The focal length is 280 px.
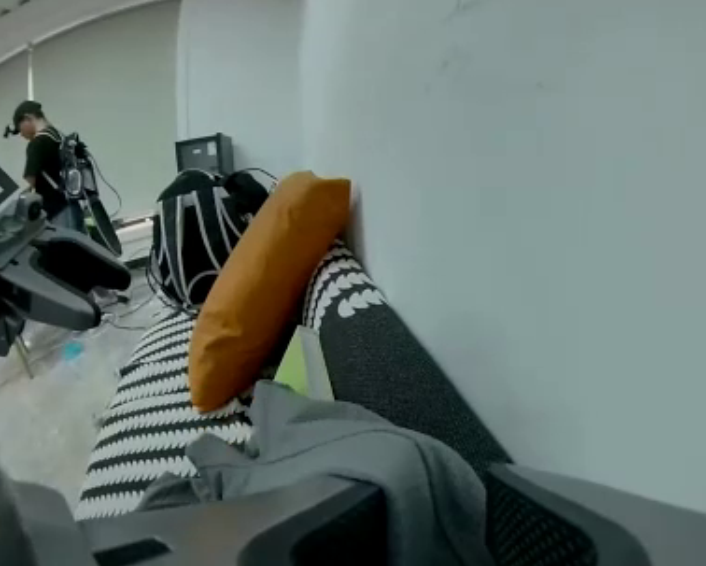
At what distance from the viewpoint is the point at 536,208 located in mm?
122

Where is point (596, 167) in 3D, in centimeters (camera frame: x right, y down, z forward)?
(9.2, -5.2, 8.4)

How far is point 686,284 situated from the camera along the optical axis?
2.00 inches

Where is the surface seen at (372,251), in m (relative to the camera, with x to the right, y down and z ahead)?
(0.028, -0.047, 0.423)

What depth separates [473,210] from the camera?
0.18 metres

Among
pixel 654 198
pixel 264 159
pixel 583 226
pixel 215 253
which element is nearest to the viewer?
pixel 654 198

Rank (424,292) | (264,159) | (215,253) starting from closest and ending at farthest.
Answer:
1. (424,292)
2. (215,253)
3. (264,159)

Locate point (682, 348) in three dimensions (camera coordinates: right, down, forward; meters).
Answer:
(0.110, 0.018, 0.051)

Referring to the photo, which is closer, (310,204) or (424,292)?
(424,292)

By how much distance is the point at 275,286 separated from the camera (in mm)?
488

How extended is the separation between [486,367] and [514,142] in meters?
0.15

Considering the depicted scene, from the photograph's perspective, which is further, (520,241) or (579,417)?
(520,241)

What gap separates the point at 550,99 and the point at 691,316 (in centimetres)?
11.3

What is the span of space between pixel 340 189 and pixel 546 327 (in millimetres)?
411

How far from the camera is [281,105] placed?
88.04 inches

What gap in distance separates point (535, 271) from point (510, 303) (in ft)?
0.09

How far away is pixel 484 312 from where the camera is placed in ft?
0.57

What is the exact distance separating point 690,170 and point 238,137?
284.7cm

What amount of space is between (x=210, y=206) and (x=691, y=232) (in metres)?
0.99

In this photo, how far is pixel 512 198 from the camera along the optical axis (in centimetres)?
13.9

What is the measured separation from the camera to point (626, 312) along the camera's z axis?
76mm

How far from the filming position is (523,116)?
120 mm

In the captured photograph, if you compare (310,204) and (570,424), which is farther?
(310,204)
